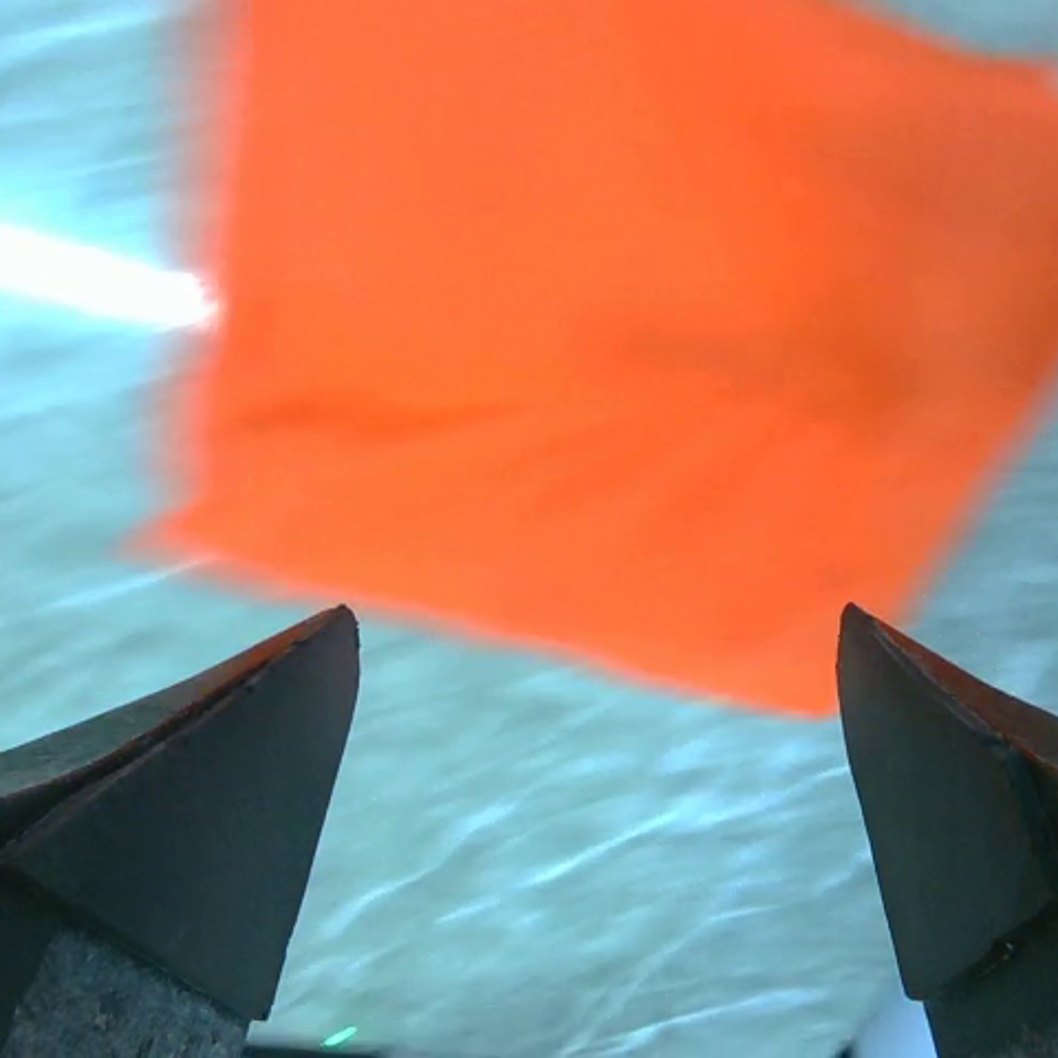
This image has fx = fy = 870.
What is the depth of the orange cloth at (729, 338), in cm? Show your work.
Real span ≈ 25.2 cm
Endpoints: (218, 209), (1032, 415)
Span in pixels = √((1032 - 218)² + (415 - 209)²) = 840 px
Depth = focal length · real span / span in pixels = 870 · 25.2 / 840 = 26.1 cm
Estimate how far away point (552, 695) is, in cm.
32.2
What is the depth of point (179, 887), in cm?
9.0
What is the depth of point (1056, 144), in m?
0.24
